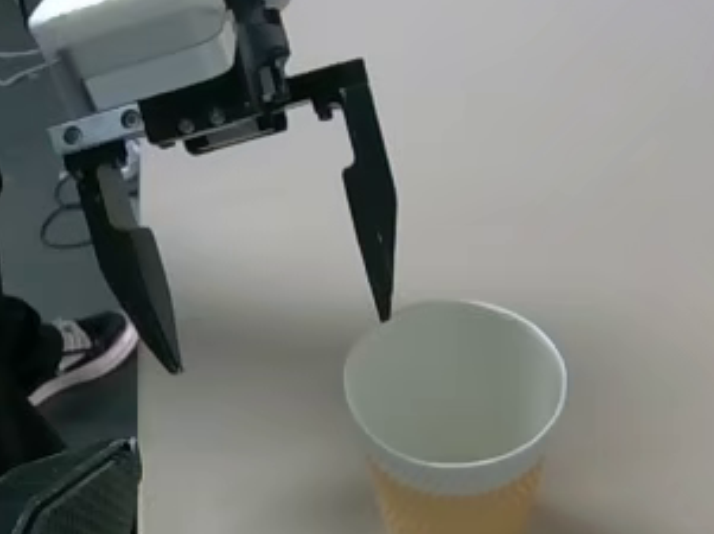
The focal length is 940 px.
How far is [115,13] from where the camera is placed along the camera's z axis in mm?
237

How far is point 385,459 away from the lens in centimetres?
29.8

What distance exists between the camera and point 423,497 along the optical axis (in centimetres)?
30.1

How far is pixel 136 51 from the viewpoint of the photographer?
0.800ft

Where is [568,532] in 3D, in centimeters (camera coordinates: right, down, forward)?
(8.1, 10.2, 35.0)

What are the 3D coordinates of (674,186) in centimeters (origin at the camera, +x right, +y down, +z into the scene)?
(16.6, -4.1, 49.6)

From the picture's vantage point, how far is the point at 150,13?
0.780ft

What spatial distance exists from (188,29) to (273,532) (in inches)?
8.05

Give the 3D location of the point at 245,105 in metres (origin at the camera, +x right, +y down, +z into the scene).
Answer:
(-0.035, -0.050, 0.303)

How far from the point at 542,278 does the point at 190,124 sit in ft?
0.69

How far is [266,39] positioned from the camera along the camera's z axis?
298mm

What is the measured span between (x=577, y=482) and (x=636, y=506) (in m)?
0.02

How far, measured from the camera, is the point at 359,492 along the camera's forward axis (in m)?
0.37

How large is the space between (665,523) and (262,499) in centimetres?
15.8

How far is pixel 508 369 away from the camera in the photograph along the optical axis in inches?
13.08

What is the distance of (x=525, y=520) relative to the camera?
0.34 m
